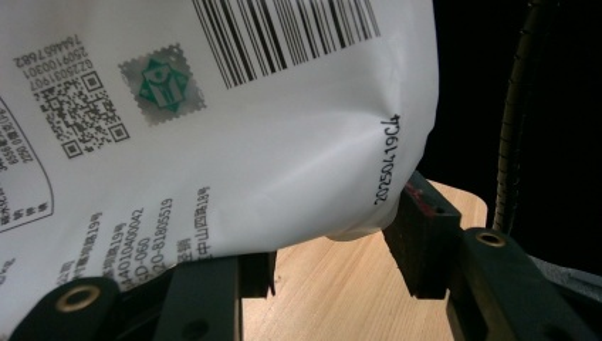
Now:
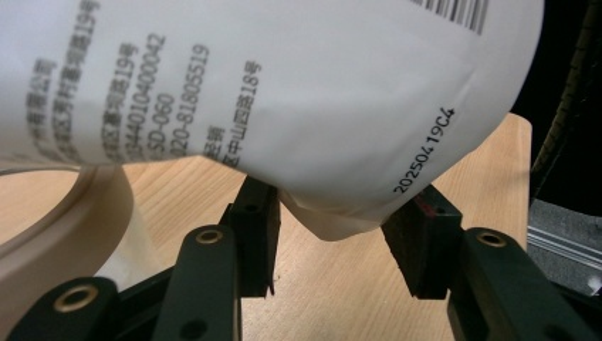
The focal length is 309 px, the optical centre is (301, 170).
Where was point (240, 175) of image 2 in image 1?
hidden
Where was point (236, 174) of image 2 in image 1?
hidden
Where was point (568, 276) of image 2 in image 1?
hidden
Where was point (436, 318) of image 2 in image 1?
out of view
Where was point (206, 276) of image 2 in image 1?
on the gripper
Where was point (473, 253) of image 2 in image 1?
on the gripper
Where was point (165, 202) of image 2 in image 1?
hidden
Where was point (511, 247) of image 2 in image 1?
on the gripper
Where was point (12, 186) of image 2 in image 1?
out of view
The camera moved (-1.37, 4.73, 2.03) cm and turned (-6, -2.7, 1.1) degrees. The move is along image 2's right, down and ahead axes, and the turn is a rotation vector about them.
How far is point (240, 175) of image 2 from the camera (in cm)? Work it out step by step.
Match in image 1: hidden, so can't triangulate
Depth ≈ 23.4 cm
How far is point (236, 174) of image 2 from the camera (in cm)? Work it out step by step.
Match in image 1: hidden, so can't triangulate
Depth ≈ 23.6 cm
